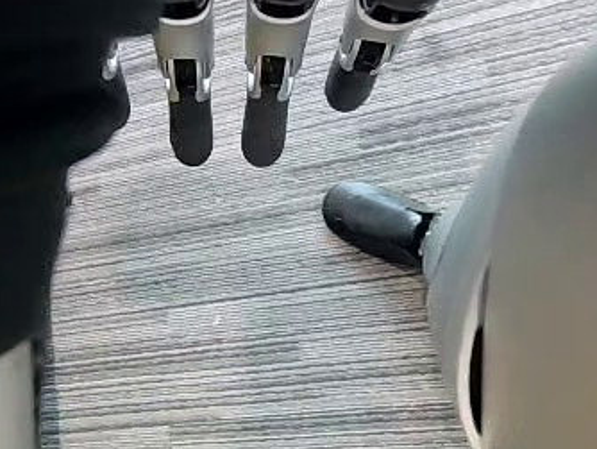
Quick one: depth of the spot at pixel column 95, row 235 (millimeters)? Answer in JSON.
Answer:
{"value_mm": 635}
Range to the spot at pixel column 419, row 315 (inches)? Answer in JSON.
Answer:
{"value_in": 22.1}
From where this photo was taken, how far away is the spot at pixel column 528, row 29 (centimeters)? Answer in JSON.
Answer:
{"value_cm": 55.7}
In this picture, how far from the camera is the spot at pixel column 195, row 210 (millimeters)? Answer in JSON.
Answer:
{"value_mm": 612}
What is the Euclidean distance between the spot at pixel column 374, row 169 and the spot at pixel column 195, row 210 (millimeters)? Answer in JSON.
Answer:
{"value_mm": 205}
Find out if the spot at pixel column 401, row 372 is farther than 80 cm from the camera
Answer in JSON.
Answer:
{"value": false}
